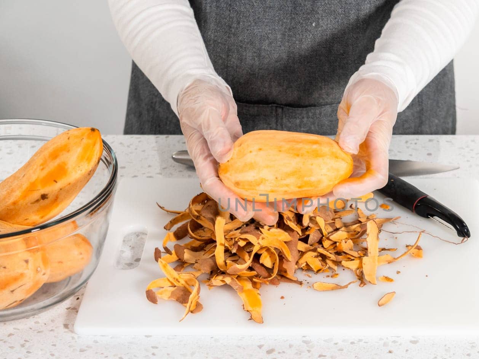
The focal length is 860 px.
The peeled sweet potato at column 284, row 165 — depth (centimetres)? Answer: 86.2
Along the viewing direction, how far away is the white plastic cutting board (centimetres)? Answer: 89.2
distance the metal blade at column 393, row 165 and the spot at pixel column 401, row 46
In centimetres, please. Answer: 14.8
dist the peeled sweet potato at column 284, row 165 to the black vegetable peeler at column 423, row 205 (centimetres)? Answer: 20.5
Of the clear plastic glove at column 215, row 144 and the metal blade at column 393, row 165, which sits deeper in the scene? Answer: metal blade
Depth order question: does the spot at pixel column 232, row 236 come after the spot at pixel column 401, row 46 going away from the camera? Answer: No.
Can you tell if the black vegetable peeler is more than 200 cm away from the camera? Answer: No.
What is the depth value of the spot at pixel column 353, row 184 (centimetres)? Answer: 88.8
